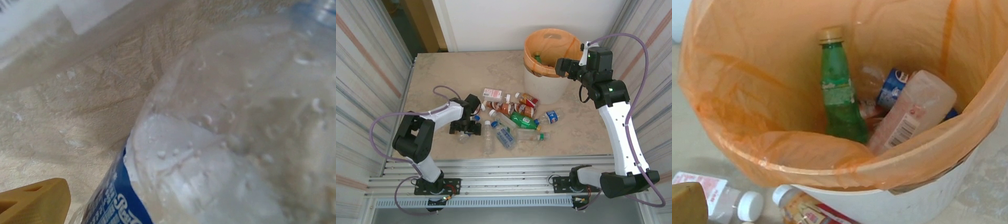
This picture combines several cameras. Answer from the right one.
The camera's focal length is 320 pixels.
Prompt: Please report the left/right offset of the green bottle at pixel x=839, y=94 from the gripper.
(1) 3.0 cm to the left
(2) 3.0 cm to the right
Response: 1

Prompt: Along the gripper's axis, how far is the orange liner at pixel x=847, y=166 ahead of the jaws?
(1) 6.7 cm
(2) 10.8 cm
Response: 1

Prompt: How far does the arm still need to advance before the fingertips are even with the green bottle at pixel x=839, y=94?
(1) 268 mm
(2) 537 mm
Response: 1

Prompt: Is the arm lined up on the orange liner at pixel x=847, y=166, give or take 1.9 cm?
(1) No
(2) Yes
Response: 1

